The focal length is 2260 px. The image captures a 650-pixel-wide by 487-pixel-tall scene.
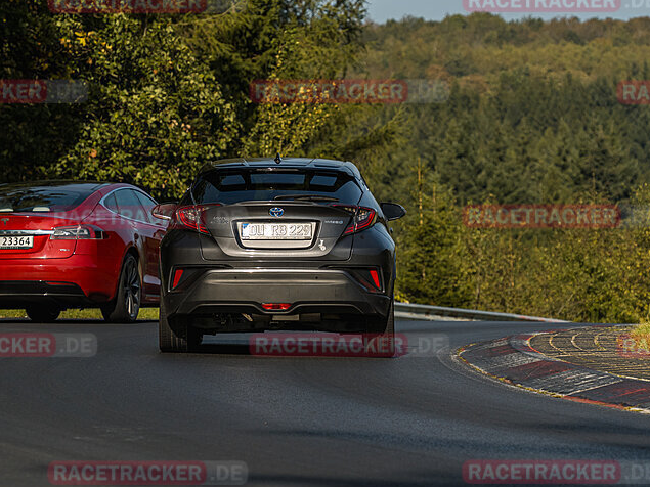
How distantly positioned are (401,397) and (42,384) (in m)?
2.96

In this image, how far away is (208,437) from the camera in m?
13.1

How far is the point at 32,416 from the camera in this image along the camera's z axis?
569 inches

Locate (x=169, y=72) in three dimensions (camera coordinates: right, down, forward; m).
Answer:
(-3.54, -3.90, 51.39)

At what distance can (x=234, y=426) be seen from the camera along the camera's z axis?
13914mm

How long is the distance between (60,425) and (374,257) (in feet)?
21.3

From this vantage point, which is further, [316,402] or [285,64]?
[285,64]

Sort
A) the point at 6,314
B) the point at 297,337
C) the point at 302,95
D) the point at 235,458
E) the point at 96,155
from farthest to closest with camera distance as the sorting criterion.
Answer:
the point at 302,95 → the point at 96,155 → the point at 6,314 → the point at 297,337 → the point at 235,458

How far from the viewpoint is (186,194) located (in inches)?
818

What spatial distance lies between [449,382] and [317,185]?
123 inches

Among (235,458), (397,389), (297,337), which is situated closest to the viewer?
(235,458)

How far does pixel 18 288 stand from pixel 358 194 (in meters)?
6.87

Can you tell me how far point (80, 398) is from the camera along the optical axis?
16.1 metres

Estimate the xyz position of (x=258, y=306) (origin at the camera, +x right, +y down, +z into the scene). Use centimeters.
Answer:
(-58, 55, 1960)

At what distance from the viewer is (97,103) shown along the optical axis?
49.4 m

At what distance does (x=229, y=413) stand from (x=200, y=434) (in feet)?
5.26

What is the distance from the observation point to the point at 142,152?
50299 millimetres

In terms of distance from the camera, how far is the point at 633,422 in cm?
1446

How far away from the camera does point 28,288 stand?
26.3m

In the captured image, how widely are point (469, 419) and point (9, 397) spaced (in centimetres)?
360

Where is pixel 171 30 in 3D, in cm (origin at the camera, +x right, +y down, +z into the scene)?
(-351, -488, 5170)

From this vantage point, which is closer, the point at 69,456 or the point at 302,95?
the point at 69,456
